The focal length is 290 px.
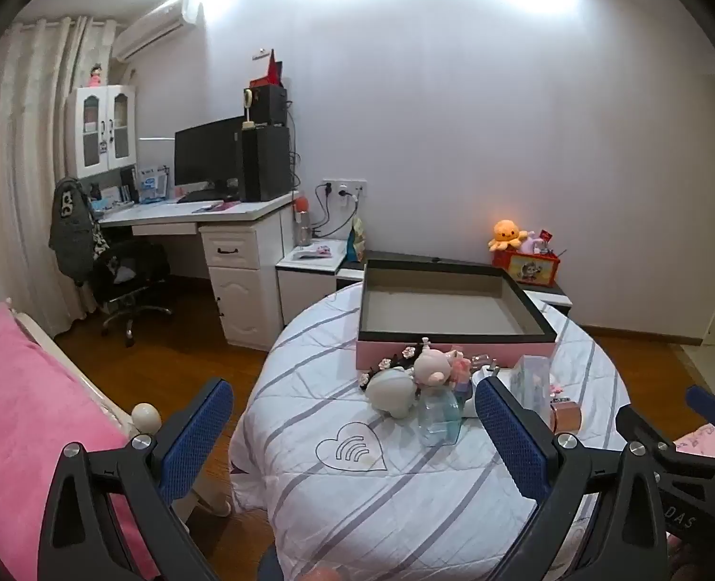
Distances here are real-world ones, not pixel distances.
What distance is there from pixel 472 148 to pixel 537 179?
0.403 m

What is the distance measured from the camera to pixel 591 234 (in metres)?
1.307

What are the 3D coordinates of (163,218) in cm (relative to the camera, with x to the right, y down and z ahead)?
(-95.6, -35.8, 118.2)

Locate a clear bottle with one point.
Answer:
(439, 414)

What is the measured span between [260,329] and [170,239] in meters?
1.216

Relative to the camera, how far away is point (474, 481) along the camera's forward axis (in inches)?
8.57

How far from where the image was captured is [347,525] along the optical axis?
18.8 cm

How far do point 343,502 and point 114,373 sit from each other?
5.455ft

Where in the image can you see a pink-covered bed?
(22,410)

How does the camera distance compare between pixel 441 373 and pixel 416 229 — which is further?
pixel 416 229

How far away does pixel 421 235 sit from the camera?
1.548m

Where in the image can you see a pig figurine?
[430, 367]

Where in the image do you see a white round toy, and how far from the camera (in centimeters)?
(392, 391), 27.2 centimeters

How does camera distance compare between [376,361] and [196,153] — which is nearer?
[376,361]

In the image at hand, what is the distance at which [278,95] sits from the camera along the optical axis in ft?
3.808

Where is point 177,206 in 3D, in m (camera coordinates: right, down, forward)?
(-1.030, -0.490, 1.400)

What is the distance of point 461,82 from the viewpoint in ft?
3.732

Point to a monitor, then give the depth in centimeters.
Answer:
[207, 163], 140.9 centimeters

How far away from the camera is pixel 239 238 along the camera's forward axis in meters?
1.162

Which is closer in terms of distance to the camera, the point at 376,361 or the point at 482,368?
the point at 482,368

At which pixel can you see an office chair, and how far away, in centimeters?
(126, 277), 129.9 centimeters

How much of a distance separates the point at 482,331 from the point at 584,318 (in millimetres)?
1731

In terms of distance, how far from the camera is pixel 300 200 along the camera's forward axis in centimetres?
146.7
